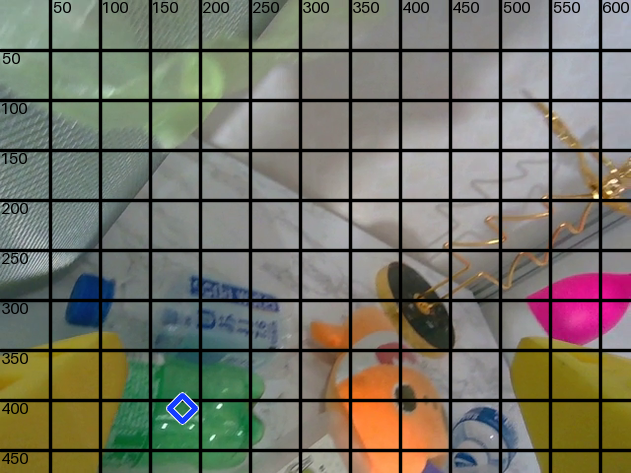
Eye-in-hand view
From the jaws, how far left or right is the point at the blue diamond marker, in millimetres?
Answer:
75 left
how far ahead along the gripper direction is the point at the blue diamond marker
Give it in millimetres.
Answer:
67
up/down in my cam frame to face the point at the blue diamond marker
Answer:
down
